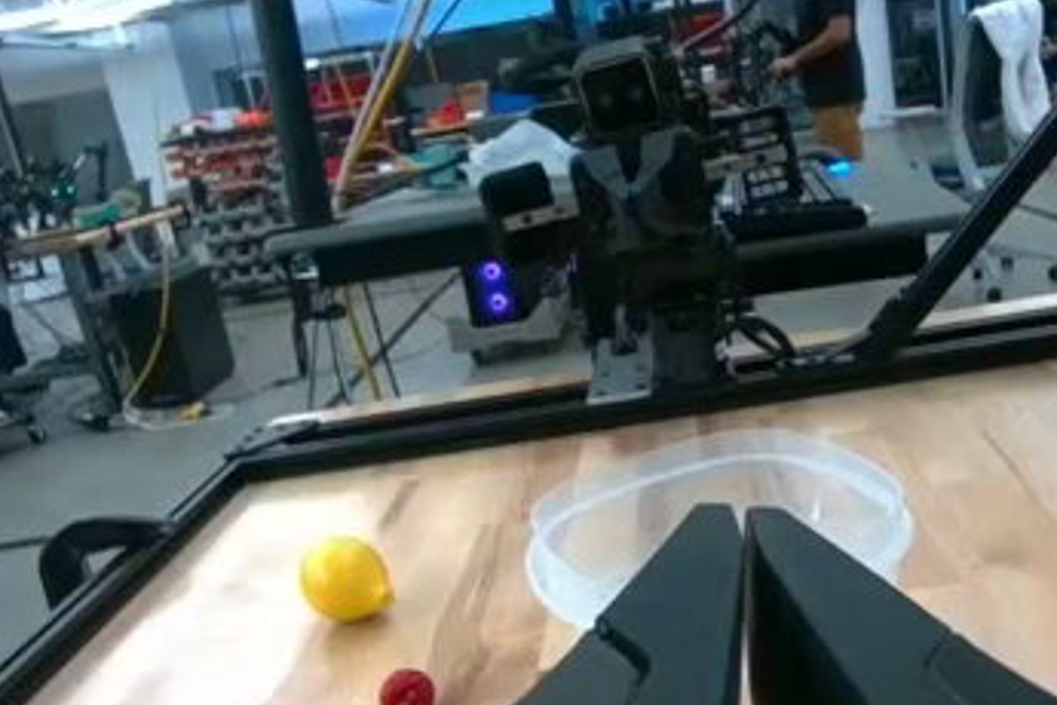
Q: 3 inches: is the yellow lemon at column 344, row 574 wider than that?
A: No.
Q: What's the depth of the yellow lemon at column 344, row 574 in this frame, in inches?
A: 20.1 inches.
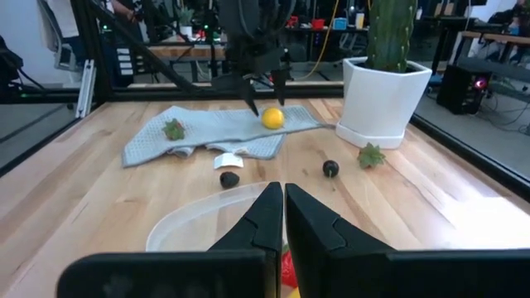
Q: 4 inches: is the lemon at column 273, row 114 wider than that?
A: No.
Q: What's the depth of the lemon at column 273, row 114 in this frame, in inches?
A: 21.3 inches.
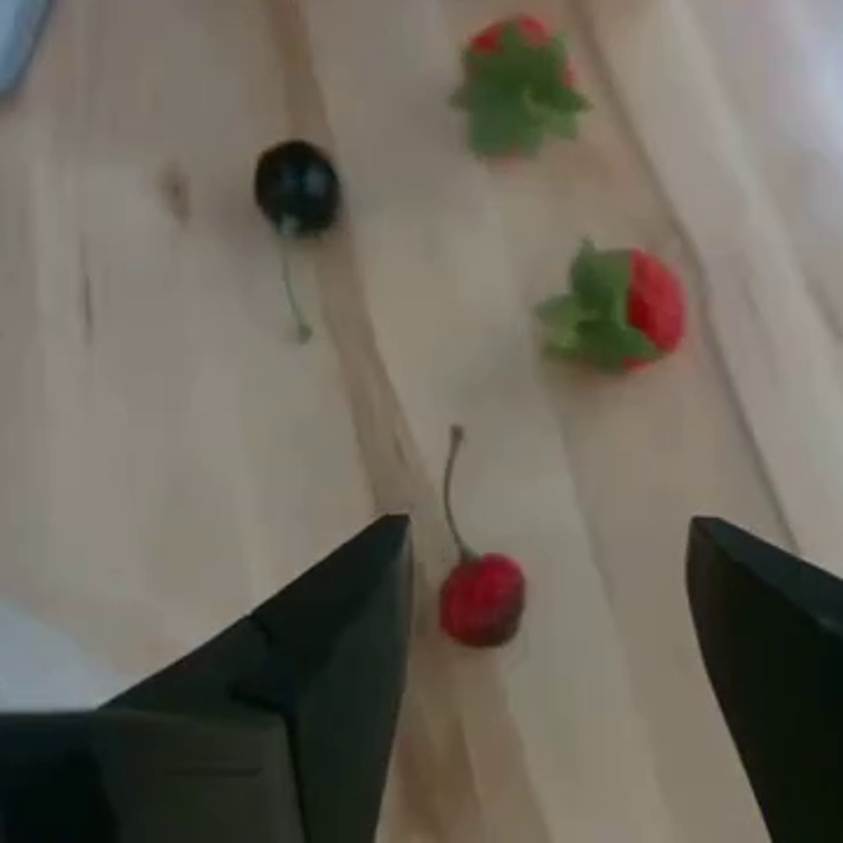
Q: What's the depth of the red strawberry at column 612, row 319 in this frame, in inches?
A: 7.8 inches.
